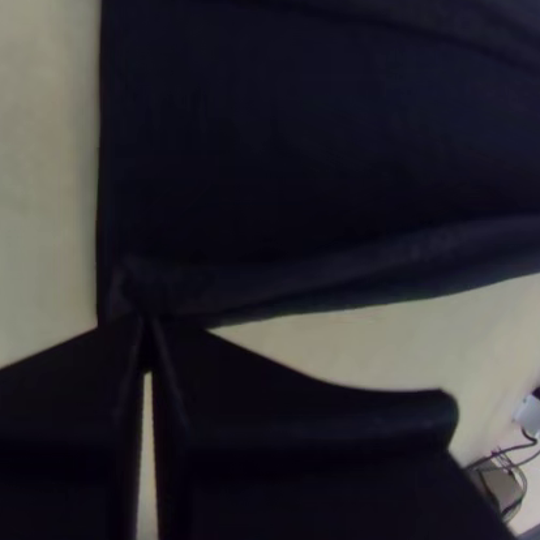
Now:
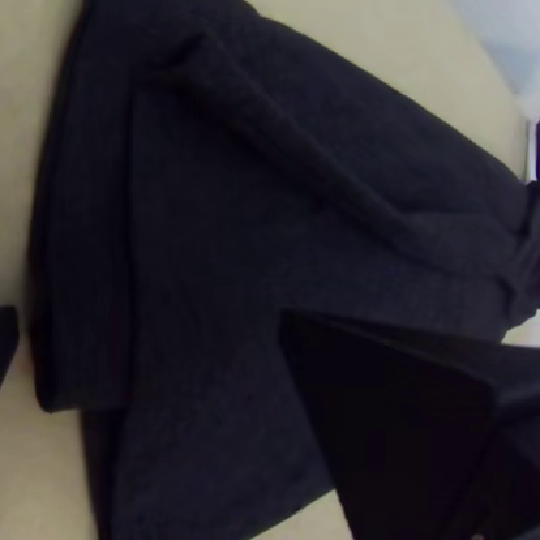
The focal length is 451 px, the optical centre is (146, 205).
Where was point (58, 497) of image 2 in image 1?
[78, 60]
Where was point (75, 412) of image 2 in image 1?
out of view
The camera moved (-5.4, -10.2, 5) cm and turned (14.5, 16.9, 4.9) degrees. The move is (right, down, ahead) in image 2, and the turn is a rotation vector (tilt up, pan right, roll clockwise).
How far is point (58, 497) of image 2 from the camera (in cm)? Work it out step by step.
Match in image 1: (78, 60)
Lens distortion: too large to triangulate
Estimated depth ≈ 11.8 cm
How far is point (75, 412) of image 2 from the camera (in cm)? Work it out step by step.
Match in image 1: out of view, so can't triangulate
Estimated depth ≈ 12.2 cm
